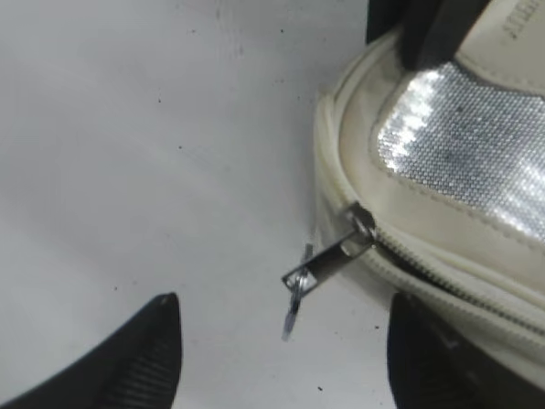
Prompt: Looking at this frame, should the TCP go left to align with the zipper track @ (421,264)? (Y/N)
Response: N.

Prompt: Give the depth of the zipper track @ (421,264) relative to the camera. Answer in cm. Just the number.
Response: 11.7

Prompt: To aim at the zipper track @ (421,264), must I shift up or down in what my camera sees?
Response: up

